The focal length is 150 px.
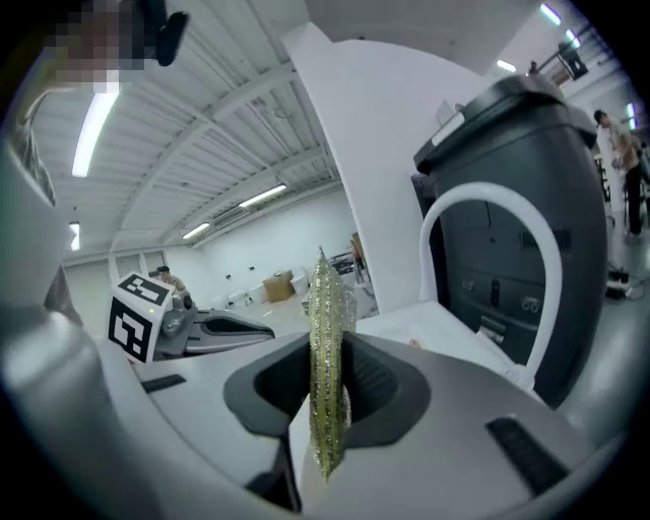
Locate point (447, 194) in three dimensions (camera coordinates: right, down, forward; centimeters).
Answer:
(14.3, -7.7, 15.1)

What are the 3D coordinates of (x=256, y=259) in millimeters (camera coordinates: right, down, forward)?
(-2254, 45, 4576)

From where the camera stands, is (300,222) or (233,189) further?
(300,222)

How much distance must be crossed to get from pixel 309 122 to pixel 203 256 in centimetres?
577.7

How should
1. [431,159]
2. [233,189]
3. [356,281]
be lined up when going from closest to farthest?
[431,159] → [356,281] → [233,189]

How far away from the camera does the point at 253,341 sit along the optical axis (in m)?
0.154

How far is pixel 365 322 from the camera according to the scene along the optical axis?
0.543 m

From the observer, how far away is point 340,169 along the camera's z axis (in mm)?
531

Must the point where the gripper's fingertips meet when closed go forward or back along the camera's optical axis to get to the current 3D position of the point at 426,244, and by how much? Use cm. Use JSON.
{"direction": "forward", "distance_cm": 12.1}

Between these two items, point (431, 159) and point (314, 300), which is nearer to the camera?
point (314, 300)

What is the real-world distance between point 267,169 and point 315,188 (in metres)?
1.391

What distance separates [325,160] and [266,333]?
3274mm

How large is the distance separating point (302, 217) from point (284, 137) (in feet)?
7.604

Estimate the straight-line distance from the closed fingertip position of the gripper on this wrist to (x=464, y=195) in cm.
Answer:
19.9

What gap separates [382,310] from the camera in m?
0.575

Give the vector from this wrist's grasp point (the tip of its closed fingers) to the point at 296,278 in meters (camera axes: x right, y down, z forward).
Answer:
(-0.885, 0.522, 4.083)

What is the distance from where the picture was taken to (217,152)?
171.6 cm

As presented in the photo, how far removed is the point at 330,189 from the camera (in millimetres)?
3953

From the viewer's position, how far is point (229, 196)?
288.1 cm

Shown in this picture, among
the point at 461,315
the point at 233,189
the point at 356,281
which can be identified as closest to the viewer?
the point at 461,315

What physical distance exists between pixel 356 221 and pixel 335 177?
3.486 m

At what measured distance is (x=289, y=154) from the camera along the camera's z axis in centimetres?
250.2

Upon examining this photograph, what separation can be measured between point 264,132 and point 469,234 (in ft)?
8.370

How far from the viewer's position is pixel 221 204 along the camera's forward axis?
3022mm

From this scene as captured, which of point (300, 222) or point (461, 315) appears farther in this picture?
point (300, 222)

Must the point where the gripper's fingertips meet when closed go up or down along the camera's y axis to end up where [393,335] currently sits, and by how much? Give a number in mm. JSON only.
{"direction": "down", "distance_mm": 214}

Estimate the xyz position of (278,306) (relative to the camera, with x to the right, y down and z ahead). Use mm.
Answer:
(-1197, 1167, 3542)
